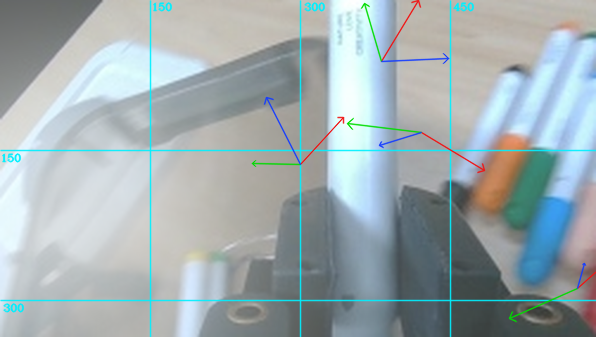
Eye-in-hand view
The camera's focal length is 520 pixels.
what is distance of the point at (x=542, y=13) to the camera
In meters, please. 0.344 meters.
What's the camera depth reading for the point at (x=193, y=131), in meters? 0.269 meters.
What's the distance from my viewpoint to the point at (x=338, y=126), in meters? 0.108 meters.
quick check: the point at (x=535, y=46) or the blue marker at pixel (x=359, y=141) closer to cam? The blue marker at pixel (x=359, y=141).
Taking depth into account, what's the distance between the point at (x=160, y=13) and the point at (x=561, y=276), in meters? 0.435 meters.
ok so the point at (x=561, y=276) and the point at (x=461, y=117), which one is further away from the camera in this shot The point at (x=461, y=117).
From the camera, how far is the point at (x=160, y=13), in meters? 0.526 meters.
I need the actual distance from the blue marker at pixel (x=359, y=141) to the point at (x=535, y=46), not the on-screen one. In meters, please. 0.279 meters.
